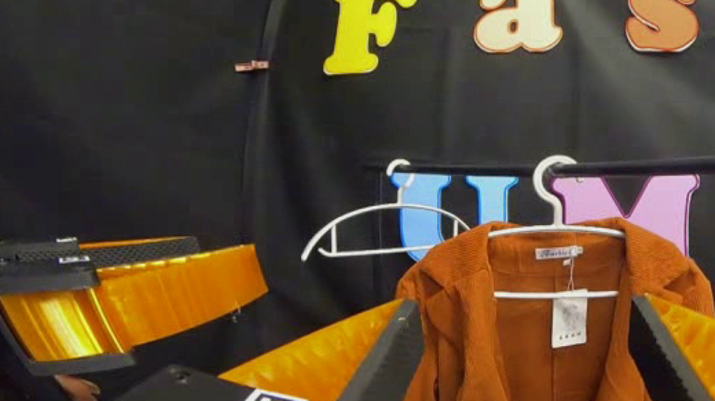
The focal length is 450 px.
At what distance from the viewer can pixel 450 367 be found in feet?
1.721

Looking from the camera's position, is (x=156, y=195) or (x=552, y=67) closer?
(x=552, y=67)

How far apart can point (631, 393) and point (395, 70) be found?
3.362 feet

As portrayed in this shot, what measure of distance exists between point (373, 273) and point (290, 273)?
0.933ft

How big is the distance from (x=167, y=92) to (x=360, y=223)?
27.12 inches

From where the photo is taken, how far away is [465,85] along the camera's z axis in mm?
1066

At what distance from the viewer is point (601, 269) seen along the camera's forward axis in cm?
48.3

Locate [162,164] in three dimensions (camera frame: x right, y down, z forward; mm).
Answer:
(-561, -75, 1152)

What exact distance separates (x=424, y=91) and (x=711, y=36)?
2.596ft

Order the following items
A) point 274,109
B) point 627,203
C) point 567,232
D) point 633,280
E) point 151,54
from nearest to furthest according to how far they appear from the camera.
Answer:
point 633,280
point 567,232
point 627,203
point 151,54
point 274,109

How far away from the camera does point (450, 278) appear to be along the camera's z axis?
20.28 inches

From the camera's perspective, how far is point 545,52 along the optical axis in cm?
97.0

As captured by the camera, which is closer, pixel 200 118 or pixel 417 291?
pixel 417 291

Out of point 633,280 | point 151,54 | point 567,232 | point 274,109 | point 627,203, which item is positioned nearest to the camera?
point 633,280

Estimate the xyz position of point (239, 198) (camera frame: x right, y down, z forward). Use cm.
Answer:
(-37.2, 0.9, 134.5)

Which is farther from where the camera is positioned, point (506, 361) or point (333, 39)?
point (333, 39)

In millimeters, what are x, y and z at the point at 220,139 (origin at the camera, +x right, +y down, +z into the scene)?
(-421, -178, 1272)

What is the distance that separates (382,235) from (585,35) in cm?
79.8

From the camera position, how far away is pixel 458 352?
518mm

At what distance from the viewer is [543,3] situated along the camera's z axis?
96.5 cm

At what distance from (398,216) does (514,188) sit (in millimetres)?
311

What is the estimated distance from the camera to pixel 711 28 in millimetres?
747

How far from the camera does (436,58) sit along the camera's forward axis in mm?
1096
